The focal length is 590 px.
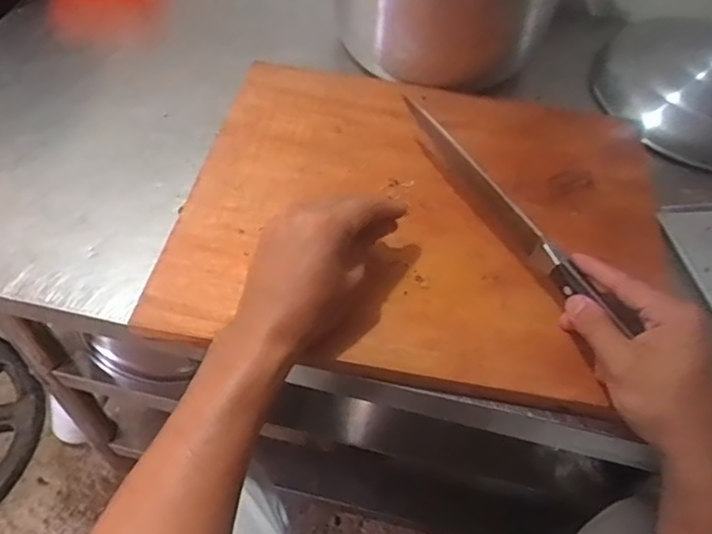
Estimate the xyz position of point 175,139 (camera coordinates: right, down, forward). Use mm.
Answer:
(-183, -129, 601)

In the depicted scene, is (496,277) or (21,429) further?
(21,429)

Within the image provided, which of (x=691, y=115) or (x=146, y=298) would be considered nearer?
(x=146, y=298)

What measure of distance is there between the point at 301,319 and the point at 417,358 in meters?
0.10

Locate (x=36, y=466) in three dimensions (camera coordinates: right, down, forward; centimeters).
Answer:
(-62.6, 39.1, 116.2)

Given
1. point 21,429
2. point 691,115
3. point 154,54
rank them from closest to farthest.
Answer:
1. point 691,115
2. point 154,54
3. point 21,429

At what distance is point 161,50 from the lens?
0.70 metres

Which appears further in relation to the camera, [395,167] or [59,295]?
[395,167]

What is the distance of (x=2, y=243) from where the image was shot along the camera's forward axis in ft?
1.67

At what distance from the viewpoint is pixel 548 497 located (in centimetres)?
74.7

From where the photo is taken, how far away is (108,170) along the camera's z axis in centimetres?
56.5

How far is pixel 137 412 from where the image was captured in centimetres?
104.2

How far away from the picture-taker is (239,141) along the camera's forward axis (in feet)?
1.88

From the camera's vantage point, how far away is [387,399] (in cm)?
49.2

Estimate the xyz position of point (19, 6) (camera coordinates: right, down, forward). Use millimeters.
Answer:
(-418, -324, 737)

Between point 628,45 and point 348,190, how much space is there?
0.47 m

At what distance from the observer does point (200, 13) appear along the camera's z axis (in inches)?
29.09

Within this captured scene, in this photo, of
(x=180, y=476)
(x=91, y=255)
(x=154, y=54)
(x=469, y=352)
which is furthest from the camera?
(x=154, y=54)

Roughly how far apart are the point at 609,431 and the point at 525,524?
0.47m

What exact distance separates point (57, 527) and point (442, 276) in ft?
3.26

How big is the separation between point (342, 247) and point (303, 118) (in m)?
0.25

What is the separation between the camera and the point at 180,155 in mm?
590

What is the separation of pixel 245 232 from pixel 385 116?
0.648ft
